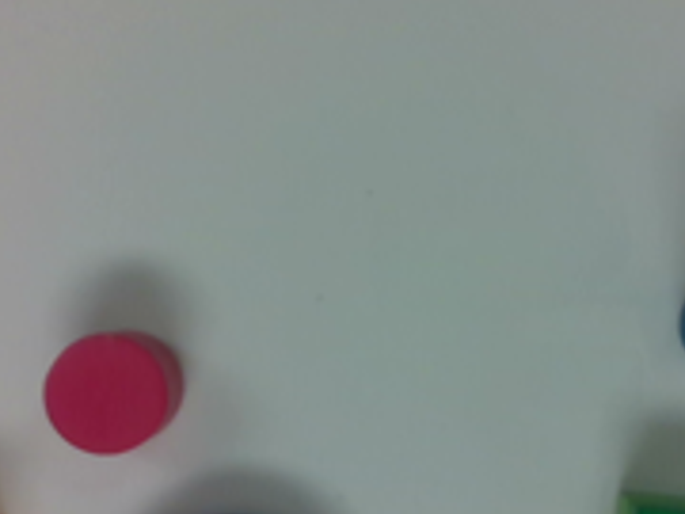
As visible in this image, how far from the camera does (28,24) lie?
0.362 m

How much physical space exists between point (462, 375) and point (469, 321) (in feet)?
0.054

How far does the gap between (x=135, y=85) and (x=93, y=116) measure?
0.62 inches

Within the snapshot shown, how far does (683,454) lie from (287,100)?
0.161 metres

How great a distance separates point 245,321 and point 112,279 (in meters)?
0.042

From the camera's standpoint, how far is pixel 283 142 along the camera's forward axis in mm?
357

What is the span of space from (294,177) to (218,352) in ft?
0.191

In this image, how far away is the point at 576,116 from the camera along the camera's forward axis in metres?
0.352

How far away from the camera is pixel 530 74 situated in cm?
35.3

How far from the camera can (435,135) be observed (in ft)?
1.163

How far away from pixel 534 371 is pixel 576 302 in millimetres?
24

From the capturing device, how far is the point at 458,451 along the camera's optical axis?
1.157 ft

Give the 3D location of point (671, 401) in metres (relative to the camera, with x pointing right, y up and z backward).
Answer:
(0.100, -0.044, -0.349)

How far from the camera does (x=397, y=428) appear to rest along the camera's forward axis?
35.4 centimetres

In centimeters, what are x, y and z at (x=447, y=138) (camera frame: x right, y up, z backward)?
(3.2, 3.6, -35.4)

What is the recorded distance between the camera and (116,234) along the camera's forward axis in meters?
0.359

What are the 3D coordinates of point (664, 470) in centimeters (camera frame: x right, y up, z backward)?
(9.8, -6.5, -34.9)

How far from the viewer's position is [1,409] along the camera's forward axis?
361 mm
